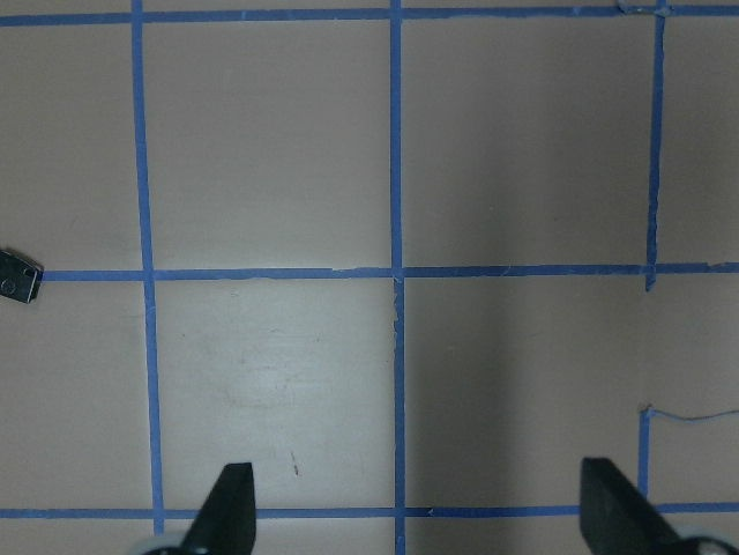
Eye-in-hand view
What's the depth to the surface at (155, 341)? Close to 20.4 inches.
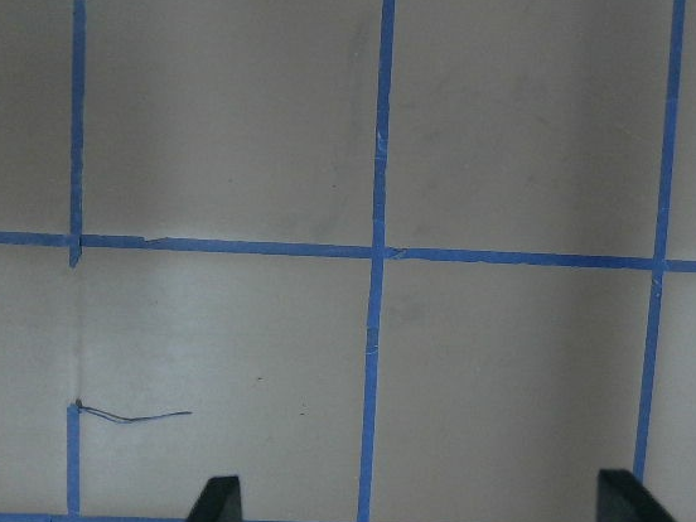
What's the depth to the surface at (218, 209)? Close to 19.0 inches.
